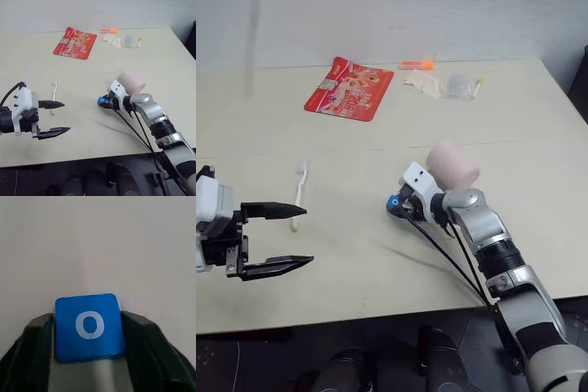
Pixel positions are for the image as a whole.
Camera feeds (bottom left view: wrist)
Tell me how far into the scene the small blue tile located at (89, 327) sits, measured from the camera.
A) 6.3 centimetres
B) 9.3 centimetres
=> B
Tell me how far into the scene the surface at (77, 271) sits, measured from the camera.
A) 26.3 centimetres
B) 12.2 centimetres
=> B
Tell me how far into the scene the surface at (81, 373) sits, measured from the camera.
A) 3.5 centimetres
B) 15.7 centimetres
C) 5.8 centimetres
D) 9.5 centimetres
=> D
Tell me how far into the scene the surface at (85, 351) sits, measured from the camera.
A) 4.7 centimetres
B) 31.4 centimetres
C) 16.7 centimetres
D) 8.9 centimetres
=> D
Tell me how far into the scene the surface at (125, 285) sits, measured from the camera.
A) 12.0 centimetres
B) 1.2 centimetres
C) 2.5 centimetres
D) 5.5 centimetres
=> A
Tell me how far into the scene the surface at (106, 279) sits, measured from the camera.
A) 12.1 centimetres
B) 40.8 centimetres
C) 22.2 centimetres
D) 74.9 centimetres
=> A
